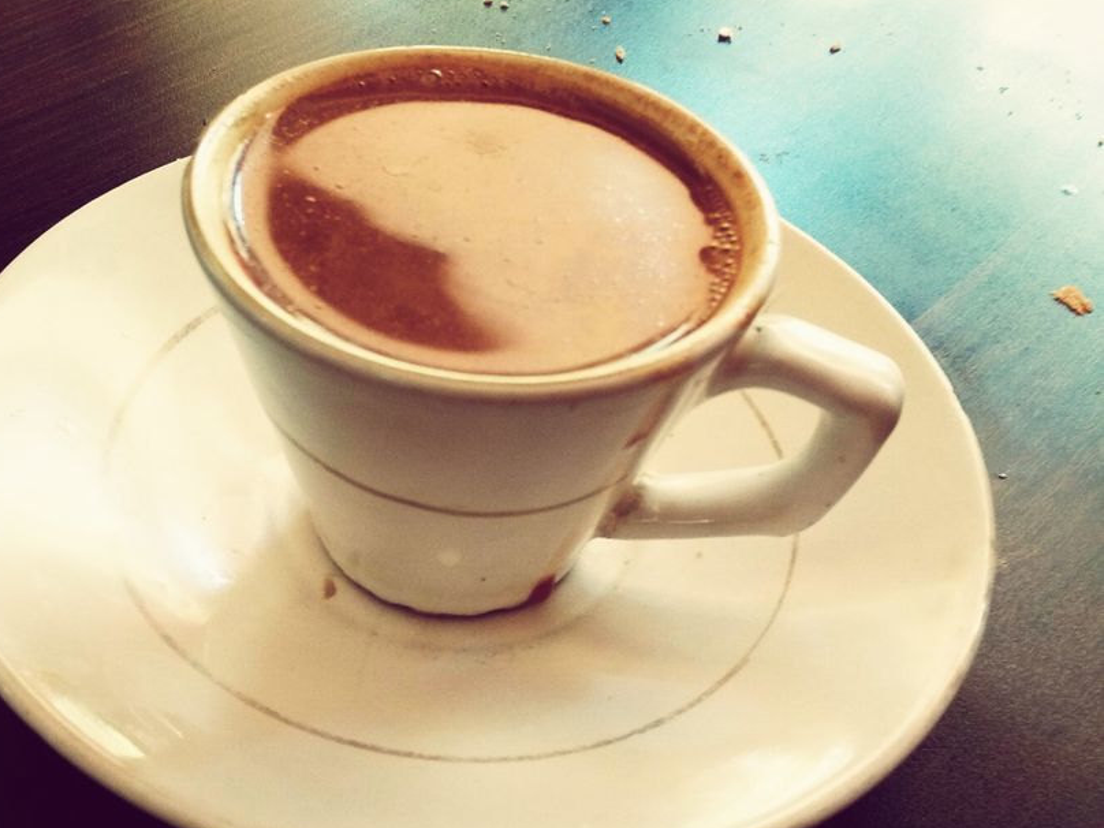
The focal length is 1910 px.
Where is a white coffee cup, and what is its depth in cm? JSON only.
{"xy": [525, 436], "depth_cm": 20.4}
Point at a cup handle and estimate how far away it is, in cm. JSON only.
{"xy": [798, 474], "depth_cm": 22.6}
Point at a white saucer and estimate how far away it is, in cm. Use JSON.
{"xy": [398, 707], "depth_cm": 21.8}
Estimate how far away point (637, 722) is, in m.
0.216
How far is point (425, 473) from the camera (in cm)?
21.2
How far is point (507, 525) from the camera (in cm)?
22.1
